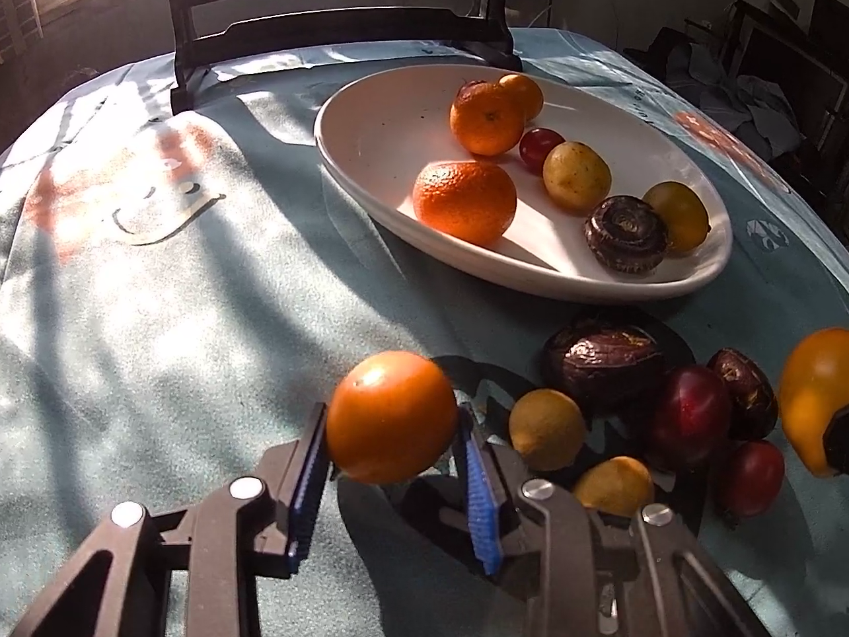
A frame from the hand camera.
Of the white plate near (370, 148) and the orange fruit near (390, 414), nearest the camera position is the orange fruit.
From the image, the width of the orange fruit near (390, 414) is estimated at 3.6 centimeters.
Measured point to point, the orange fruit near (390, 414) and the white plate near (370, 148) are 18.0 centimeters apart.
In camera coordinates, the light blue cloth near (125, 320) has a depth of 15.3 centimeters.
